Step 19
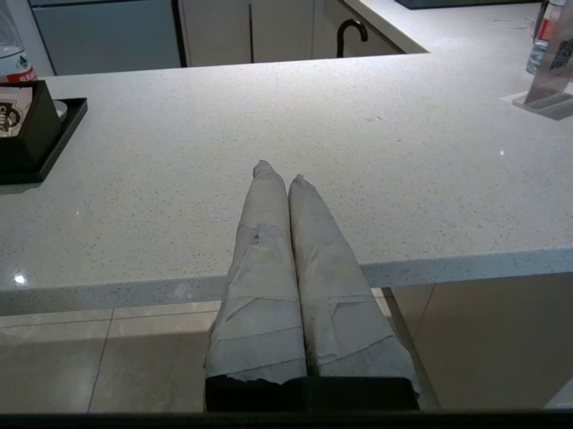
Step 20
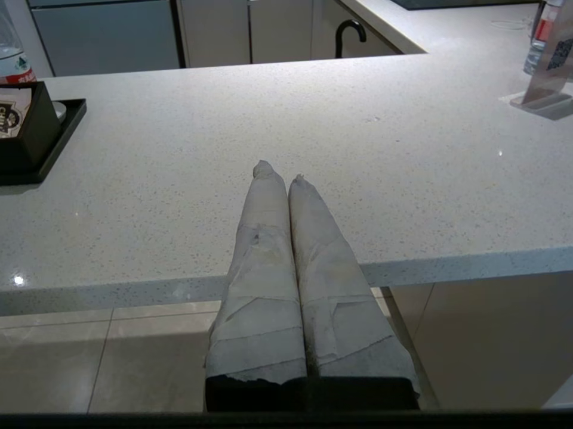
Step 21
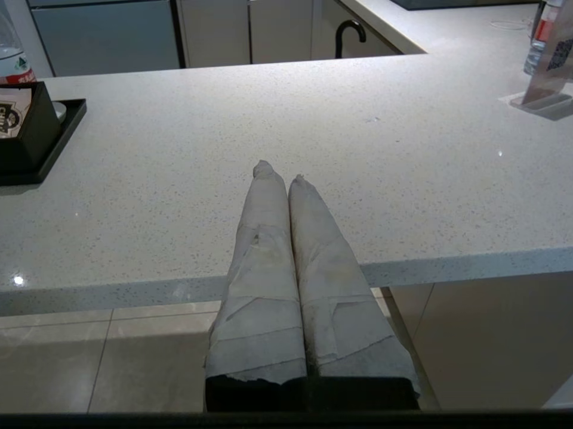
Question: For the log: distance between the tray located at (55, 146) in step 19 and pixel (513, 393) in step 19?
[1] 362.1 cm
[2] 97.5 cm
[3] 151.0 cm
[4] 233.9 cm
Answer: 2

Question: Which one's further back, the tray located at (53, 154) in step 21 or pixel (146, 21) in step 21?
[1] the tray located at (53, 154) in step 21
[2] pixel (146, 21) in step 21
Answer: 2

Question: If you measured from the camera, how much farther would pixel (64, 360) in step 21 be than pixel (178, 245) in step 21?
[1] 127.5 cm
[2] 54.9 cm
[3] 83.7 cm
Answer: 3

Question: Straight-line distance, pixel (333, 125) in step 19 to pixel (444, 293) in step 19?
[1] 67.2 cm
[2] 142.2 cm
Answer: 1

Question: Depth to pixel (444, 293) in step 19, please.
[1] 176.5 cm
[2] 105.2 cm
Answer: 2

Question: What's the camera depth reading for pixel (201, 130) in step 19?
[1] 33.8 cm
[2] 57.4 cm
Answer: 2

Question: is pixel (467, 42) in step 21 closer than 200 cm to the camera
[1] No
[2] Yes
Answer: 2

